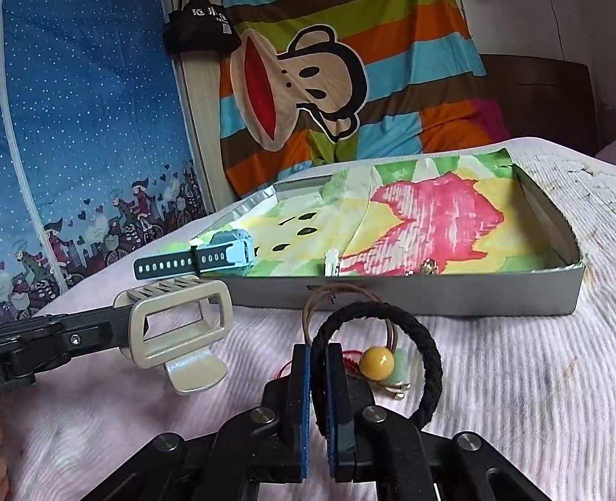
What's the depth to the yellow bead at (377, 362) in cm? Use a full sentence. The distance from the camera to the yellow bead at (377, 362) is 14.6 cm.
I'd like to know which is nearer the camera: the grey tray at (460, 294) or the hair pin at (331, 261). Use a full sentence. From the camera's viewpoint, the closer of the grey tray at (460, 294) and the hair pin at (331, 261) is the grey tray.
What's the range from the camera to the blue watch at (212, 256) in cm? Use a full sentence. Relative to the camera, the blue watch at (212, 256) sits at a depth of 25.0 cm.
Find the distance between point (280, 184) and the camera. Measure in cm. Use a full sentence. Seen from the camera, point (280, 184) lies at a depth of 45.9 cm.
What's the depth of point (269, 136) in this frame in cm? Use a full sentence. The range from the camera to point (269, 136) is 134.0 cm.
Which is closer to where the photo was taken from, point (185, 86) or point (327, 474)? Use a full sentence. Out of point (185, 86) and point (327, 474), closest to the camera is point (327, 474).
Estimate how far from the lens point (143, 428) is. Measure in cm. Use a full sentence. Point (143, 428) is at a depth of 15.6 cm.
